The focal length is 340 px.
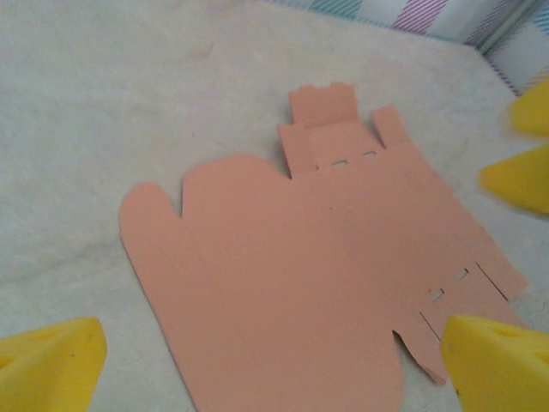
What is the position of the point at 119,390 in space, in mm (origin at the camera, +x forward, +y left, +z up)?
(172, 78, -95)

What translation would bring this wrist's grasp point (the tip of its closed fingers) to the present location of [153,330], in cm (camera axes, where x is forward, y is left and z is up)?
(10.0, 6.8, -3.6)

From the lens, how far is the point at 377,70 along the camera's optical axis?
46.4 centimetres

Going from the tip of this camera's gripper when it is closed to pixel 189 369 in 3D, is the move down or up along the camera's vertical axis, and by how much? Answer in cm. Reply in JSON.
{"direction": "down", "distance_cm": 5.6}

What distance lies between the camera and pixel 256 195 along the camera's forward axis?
10.72 inches

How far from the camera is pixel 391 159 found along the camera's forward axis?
0.365 metres

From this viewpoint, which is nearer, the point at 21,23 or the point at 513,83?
the point at 21,23

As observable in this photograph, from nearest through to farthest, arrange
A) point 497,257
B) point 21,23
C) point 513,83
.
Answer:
point 21,23, point 497,257, point 513,83

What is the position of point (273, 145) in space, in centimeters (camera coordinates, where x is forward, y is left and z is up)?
(31.0, -0.3, 5.7)

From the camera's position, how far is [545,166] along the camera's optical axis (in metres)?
0.228

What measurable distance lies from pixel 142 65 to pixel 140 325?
9.07 inches

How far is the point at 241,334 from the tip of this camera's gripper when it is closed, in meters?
0.127

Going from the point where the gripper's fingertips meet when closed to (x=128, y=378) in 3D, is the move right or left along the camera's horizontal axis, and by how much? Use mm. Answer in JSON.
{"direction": "left", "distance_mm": 75}

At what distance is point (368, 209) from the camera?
31.1 centimetres

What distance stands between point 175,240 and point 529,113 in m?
0.206

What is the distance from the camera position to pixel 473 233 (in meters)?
0.348

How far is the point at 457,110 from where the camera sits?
0.488 m

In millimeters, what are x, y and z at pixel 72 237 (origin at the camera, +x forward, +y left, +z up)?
(204, 120, -18)

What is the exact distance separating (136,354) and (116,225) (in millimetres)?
82

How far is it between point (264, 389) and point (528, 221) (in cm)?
38.4

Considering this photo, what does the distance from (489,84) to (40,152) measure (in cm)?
67.9

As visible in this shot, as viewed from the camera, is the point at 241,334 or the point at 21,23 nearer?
the point at 241,334

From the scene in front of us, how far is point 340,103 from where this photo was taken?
36.3 cm

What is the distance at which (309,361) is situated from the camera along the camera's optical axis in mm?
216

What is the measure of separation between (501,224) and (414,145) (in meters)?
0.130

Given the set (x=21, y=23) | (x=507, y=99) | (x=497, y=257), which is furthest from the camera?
(x=507, y=99)

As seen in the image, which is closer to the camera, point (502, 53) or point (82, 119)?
point (82, 119)
